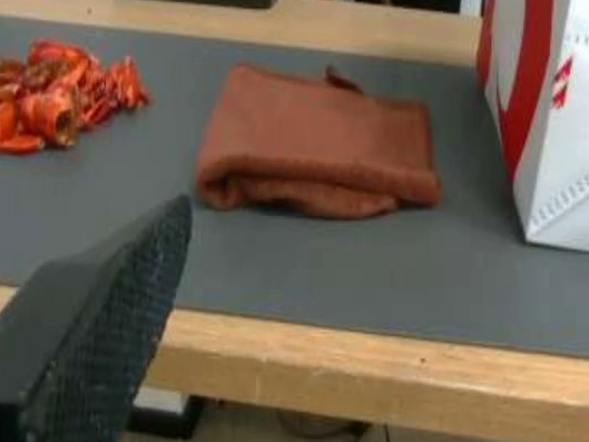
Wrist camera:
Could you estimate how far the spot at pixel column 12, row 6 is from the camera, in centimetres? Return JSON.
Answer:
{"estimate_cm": 74.6}
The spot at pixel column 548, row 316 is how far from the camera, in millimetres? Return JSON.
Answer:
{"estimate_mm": 283}
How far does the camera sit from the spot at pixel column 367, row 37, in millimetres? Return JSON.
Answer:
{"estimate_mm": 687}
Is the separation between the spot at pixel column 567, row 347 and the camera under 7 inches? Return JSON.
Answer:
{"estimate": false}
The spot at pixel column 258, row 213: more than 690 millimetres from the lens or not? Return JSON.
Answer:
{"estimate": false}
